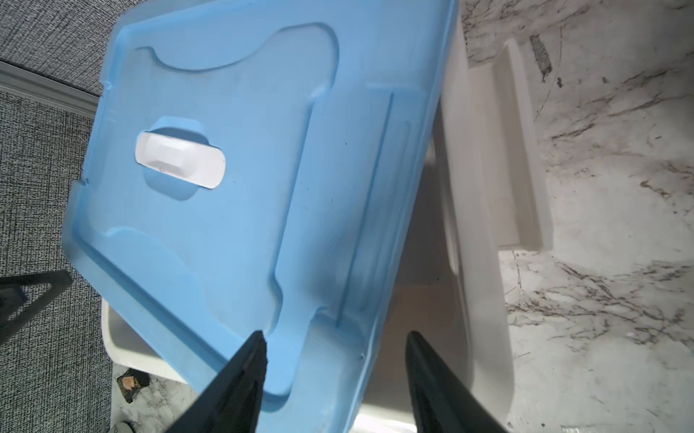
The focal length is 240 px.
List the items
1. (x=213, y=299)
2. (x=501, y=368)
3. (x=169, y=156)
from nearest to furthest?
(x=501, y=368)
(x=213, y=299)
(x=169, y=156)

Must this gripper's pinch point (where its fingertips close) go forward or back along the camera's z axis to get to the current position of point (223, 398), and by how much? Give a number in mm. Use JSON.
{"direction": "back", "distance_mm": 31}

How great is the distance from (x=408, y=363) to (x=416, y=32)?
12.2 centimetres

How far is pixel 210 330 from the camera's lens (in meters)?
0.15

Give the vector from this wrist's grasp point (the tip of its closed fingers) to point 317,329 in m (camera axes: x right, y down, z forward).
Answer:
(-0.008, 0.001, 0.016)

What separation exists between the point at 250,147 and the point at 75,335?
75.2 centimetres

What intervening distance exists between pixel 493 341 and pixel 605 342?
20.1 centimetres

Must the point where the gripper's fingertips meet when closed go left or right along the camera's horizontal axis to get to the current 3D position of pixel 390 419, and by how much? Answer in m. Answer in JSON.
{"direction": "right", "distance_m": 0.025}

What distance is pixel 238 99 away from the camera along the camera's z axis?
5.87 inches

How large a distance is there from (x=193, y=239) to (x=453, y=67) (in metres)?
0.17

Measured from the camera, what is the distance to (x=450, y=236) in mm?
113

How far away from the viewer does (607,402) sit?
197mm

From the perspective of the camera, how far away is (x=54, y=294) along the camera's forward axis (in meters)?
0.24

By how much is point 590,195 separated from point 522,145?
0.17m

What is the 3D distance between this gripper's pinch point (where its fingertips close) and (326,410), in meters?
0.03

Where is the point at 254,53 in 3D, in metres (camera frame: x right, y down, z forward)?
(-0.049, -0.086, 0.145)

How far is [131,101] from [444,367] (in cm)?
28.7

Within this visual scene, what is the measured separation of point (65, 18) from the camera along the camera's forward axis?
40.0cm

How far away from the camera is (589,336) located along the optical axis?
8.06 inches

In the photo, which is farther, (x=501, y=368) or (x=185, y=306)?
(x=185, y=306)

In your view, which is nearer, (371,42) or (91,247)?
(371,42)

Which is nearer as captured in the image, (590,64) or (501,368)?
(501,368)

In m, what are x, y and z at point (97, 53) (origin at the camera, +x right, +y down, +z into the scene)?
(-0.466, -0.283, 0.472)

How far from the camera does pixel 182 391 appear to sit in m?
0.44

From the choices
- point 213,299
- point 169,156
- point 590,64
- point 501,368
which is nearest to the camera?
point 501,368

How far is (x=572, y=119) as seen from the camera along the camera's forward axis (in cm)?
21.9

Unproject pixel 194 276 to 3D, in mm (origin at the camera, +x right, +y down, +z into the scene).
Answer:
(-91, 41, 155)
